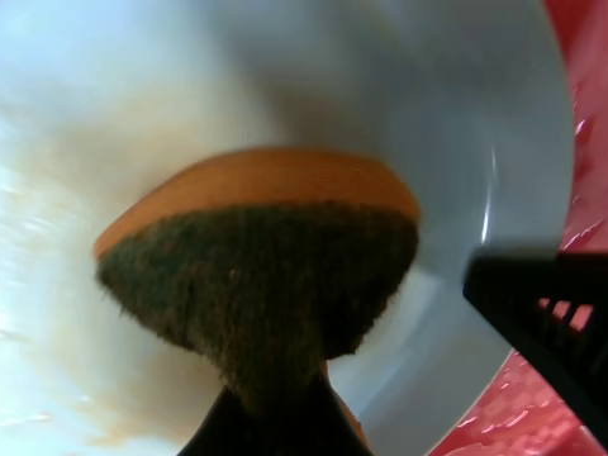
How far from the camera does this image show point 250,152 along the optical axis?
87mm

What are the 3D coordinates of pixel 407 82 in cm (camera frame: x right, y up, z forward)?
(2.3, 3.3, 9.4)

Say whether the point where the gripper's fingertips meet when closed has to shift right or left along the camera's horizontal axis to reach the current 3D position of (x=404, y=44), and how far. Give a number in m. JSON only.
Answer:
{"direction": "right", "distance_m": 0.028}

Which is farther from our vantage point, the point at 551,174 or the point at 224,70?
the point at 551,174

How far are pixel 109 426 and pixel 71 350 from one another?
1.08 inches

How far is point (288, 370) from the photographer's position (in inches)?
2.94

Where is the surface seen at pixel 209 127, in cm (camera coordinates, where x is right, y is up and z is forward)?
(-1.9, 2.0, 8.2)

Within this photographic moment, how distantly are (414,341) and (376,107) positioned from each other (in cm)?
9.3

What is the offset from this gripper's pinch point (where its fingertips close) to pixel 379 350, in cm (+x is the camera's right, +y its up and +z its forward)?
(3.3, -1.0, 5.3)

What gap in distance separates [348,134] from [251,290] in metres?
0.043

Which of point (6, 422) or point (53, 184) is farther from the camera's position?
point (6, 422)

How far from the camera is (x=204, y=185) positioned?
8.1 cm

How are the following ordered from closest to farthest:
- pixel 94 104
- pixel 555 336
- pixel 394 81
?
pixel 94 104 → pixel 394 81 → pixel 555 336

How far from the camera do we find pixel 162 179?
0.082m

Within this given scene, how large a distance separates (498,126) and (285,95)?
2.51 inches

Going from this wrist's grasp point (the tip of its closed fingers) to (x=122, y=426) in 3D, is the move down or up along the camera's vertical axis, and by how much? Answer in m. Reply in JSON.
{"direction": "down", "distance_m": 0.019}

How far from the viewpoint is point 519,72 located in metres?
0.111

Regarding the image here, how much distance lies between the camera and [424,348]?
156 millimetres

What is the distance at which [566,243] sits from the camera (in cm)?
15.9

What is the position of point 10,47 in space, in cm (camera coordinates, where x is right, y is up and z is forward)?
(-4.8, 2.9, 6.3)

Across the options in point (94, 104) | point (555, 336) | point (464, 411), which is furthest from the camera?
point (464, 411)

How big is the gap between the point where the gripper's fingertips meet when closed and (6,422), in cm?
6.7

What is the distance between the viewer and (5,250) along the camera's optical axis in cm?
7.6

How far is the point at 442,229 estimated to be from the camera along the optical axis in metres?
0.124

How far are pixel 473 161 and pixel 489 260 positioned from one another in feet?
0.114

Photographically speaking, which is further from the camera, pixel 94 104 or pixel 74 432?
pixel 74 432

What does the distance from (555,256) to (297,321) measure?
8.7cm
